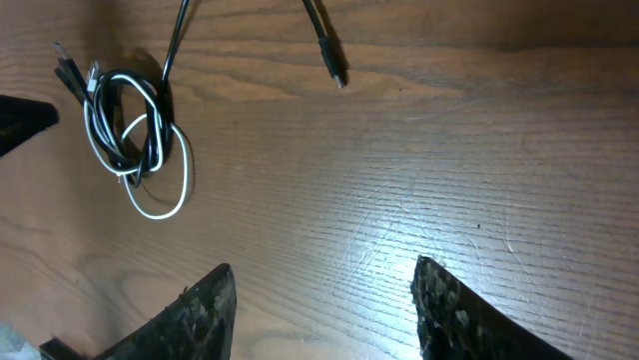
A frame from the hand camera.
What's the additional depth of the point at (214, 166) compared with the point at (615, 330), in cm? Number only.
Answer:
12.0
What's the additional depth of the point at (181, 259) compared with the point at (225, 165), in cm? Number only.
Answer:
5.5
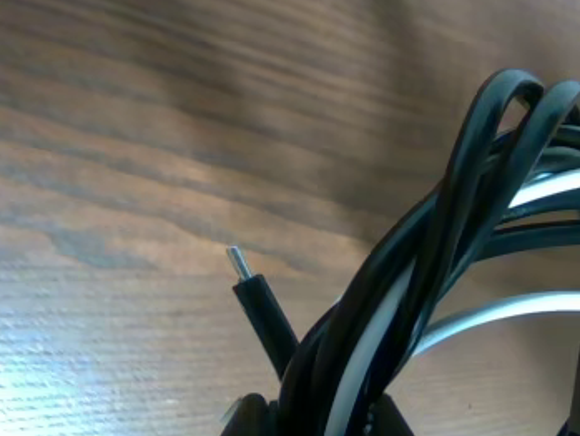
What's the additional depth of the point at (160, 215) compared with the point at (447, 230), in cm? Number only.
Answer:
12.7
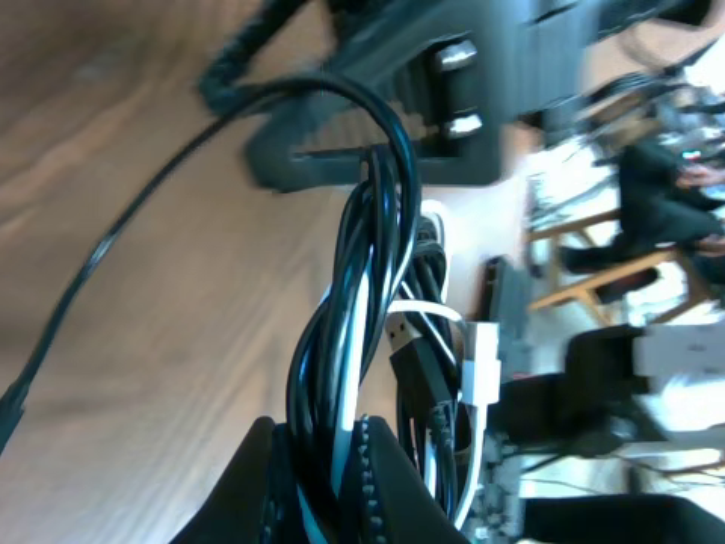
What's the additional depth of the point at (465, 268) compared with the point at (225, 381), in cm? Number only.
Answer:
24.8
